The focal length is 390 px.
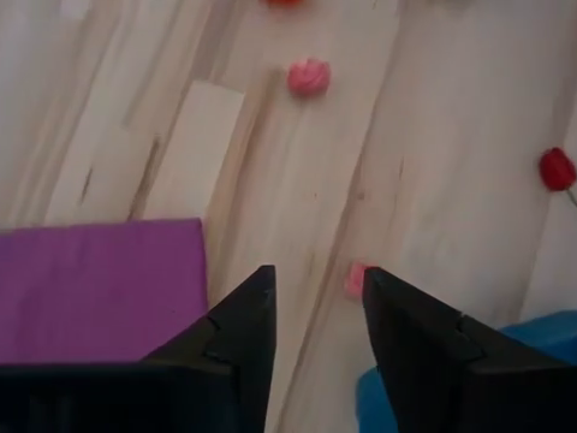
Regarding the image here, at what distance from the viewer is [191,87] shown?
0.949 feet

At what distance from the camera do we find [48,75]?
0.958 ft

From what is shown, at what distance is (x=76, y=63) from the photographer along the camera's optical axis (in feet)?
0.96

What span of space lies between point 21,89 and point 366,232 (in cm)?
27.9

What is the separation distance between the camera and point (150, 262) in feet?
0.88

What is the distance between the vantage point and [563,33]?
29.1 centimetres

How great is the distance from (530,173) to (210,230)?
233 mm

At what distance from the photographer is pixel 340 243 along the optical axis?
0.901ft

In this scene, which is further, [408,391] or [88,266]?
[88,266]

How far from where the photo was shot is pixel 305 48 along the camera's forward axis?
0.957 ft

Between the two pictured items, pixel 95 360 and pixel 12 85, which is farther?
pixel 12 85

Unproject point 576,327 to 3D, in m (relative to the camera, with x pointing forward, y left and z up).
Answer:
(0.228, -0.170, -0.066)

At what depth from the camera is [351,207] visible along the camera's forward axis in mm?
277

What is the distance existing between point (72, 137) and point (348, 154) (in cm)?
20.3

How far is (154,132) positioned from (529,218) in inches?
10.90

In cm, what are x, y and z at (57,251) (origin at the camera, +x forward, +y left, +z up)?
(27.0, 16.3, -2.5)

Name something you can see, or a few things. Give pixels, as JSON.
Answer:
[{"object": "tupperware", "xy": [571, 343]}]

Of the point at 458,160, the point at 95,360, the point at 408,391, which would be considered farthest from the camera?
the point at 458,160
